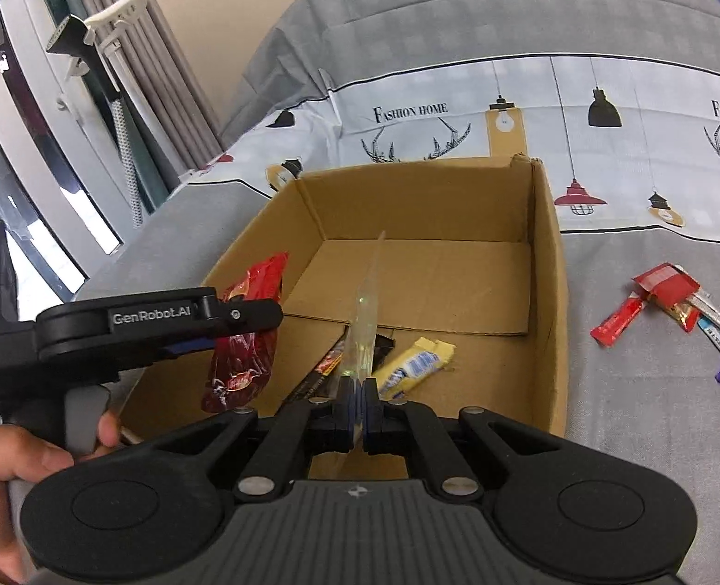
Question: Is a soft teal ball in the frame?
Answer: No.

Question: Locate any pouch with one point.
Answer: 242,346

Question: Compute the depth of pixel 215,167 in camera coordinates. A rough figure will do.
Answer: 0.45 m.

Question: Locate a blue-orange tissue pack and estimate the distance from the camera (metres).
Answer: No blue-orange tissue pack in this image.

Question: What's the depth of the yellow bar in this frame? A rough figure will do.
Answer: 0.26 m.

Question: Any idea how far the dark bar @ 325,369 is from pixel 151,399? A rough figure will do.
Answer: 0.15 m.

